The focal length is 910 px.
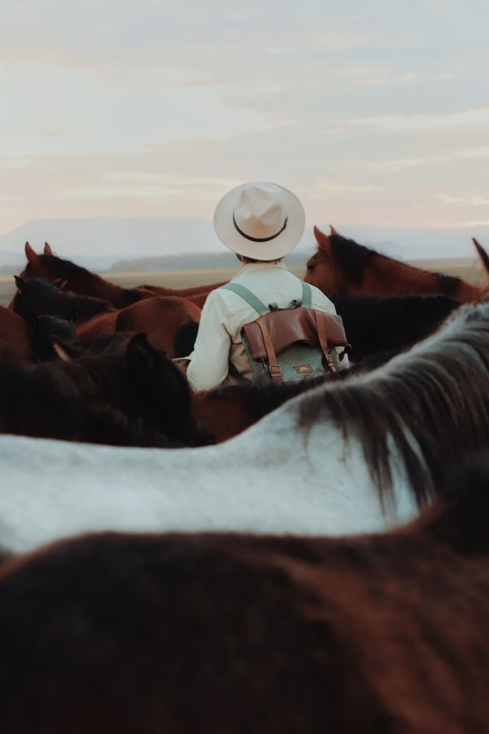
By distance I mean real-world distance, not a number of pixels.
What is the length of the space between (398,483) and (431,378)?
37 cm

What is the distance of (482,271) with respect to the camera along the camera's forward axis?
11.7ft

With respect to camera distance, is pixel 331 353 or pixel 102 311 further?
pixel 102 311

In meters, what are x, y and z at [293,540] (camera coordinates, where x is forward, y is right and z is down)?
(1.39, 0.07, 0.27)

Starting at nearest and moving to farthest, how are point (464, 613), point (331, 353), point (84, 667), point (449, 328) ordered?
point (84, 667) → point (464, 613) → point (449, 328) → point (331, 353)

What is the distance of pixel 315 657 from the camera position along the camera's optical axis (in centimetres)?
115

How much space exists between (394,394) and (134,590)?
135 cm

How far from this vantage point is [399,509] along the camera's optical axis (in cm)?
220

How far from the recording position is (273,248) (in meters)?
4.88

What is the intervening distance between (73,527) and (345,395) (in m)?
0.87

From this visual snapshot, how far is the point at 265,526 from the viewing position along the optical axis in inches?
76.9

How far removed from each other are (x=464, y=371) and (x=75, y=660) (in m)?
1.68

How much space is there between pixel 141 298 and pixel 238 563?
1066cm

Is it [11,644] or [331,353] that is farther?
[331,353]

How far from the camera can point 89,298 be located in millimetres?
9707

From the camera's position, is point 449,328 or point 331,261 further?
point 331,261

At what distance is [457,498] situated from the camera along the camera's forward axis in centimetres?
154

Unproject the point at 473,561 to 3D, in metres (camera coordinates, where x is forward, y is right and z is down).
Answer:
(1.43, 0.36, 0.31)

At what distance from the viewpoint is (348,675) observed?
1138 mm

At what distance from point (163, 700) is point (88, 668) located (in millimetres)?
98

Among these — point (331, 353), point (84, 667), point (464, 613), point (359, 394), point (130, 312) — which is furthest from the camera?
point (130, 312)

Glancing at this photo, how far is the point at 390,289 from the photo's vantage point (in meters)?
8.81

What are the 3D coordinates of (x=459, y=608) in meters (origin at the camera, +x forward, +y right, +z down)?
(1.32, 0.31, 0.35)
